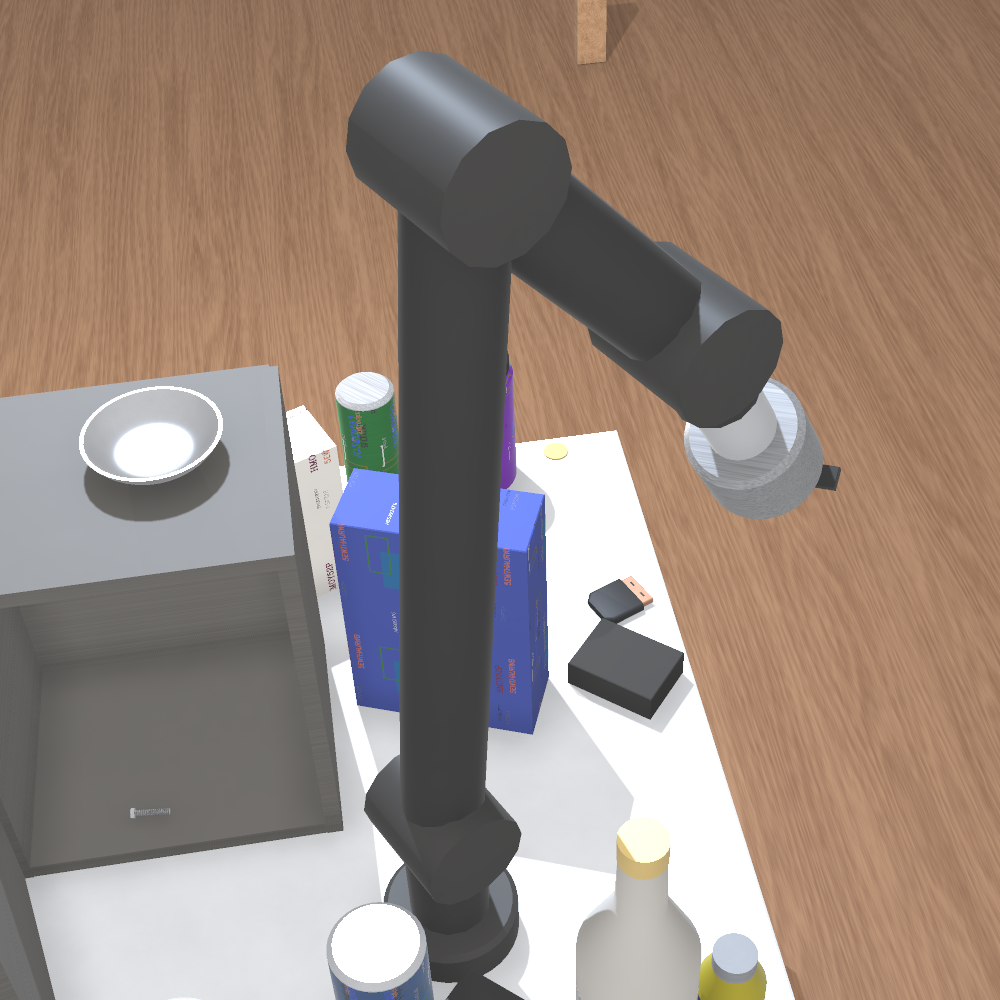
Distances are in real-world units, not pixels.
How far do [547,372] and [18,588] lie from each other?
1.78m

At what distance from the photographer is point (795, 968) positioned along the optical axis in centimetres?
193.1

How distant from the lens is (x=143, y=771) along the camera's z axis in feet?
4.26

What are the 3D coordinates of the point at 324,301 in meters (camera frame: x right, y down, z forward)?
(-0.319, -0.360, 2.921)

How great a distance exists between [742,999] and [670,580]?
1.35 meters

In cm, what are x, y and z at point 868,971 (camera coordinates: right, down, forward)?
(44.1, 56.4, 192.5)

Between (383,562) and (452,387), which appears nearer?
(452,387)

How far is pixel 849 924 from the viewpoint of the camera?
6.467ft

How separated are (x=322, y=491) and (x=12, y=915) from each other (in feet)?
1.49

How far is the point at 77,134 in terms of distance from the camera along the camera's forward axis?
3370mm

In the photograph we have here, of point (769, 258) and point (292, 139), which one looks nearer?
point (769, 258)

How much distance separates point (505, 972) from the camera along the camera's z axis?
3.842 ft

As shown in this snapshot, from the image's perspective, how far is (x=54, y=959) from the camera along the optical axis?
3.910 ft

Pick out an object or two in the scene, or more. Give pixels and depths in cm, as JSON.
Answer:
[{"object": "bolt", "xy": [148, 812], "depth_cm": 126.2}, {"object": "box", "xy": [626, 668], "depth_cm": 133.8}]

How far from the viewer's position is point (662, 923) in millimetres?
931

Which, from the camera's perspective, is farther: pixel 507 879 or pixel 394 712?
pixel 394 712

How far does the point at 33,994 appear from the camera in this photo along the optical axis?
102.5cm

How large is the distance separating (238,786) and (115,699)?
14.7cm
